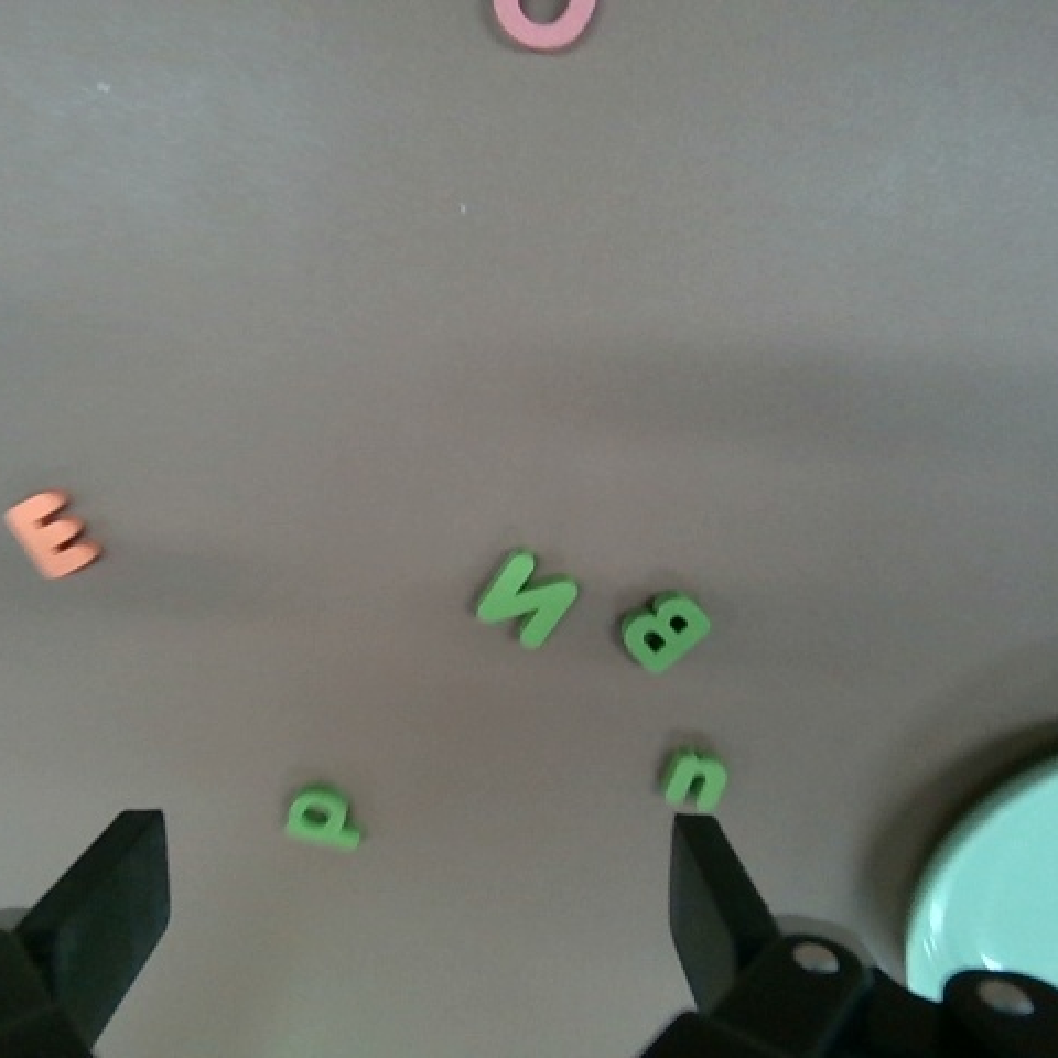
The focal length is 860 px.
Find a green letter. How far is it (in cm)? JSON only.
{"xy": [541, 605], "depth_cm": 33.7}
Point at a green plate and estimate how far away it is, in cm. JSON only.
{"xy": [1045, 887], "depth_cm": 38.8}
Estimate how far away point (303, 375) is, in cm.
31.5
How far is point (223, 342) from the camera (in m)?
0.311
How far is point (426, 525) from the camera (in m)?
0.335
